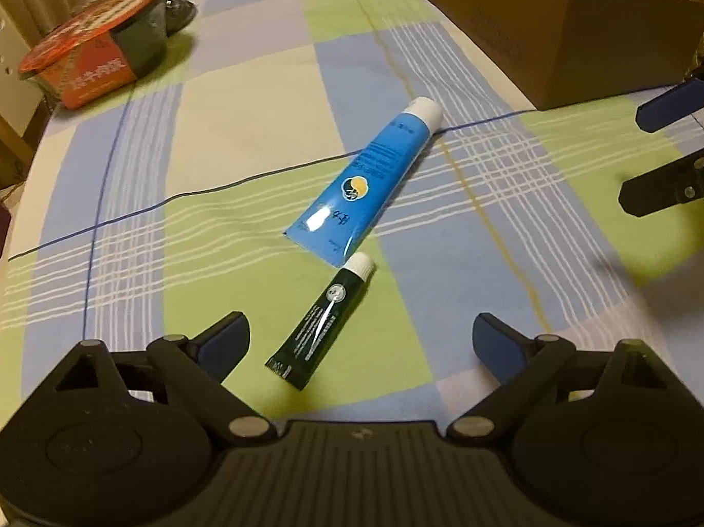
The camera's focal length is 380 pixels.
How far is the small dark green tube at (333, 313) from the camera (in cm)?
21.2
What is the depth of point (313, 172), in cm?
27.3
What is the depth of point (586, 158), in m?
0.261
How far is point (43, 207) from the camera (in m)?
0.281
